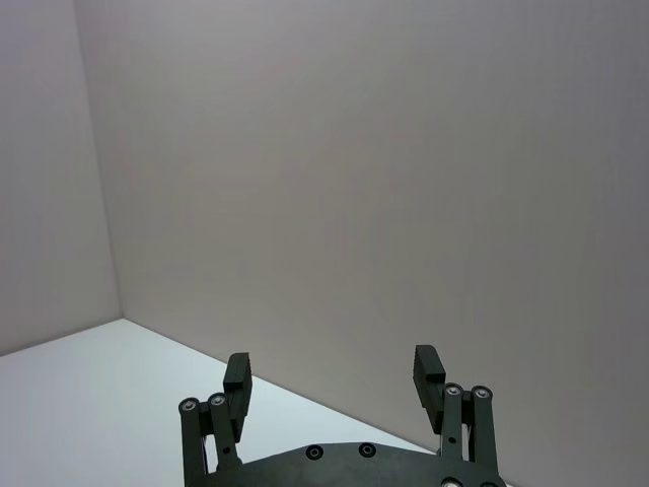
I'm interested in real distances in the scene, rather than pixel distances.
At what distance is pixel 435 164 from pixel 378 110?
0.255 feet

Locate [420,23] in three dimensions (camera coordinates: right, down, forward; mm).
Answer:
(84, -189, 340)

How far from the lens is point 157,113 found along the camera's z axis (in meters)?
0.59

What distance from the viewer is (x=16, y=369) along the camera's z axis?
0.62 metres

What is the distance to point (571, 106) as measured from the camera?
0.941 ft

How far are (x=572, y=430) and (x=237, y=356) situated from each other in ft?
1.05

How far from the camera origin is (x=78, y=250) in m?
0.68

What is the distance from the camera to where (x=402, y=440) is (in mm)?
440

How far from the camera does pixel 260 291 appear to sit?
1.788ft

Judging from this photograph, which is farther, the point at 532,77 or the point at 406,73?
the point at 406,73

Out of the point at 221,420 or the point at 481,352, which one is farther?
the point at 481,352

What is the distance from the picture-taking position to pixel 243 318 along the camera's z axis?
1.902 feet

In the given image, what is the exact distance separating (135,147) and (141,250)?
18.3cm

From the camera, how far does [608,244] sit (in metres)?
0.29

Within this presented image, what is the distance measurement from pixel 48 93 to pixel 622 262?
75.9 cm

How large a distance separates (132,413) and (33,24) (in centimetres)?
57.9

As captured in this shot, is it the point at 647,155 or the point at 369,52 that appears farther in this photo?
the point at 369,52

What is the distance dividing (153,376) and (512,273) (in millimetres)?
515

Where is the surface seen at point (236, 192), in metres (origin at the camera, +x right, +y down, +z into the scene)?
(-0.113, -0.069, 0.529)

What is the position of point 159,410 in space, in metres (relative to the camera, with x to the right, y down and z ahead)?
(-0.210, 0.216, 0.514)

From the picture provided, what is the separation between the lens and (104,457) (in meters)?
0.43

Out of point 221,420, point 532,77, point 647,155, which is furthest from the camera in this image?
point 532,77

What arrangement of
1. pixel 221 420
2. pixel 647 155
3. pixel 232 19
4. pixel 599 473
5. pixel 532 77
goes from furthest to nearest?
pixel 232 19 > pixel 599 473 > pixel 532 77 > pixel 647 155 > pixel 221 420
